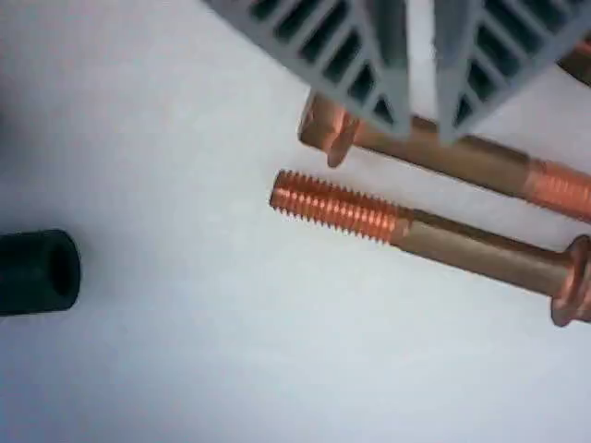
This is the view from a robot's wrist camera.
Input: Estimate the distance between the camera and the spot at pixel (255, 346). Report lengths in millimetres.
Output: 171 millimeters
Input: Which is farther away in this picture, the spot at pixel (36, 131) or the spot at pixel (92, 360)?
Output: The spot at pixel (36, 131)
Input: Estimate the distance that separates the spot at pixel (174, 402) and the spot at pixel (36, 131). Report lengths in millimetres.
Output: 143 millimeters
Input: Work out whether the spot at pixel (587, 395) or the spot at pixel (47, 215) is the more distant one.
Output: The spot at pixel (47, 215)
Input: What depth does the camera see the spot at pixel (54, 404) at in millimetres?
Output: 158 millimeters
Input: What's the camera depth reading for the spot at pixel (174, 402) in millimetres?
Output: 159 millimeters
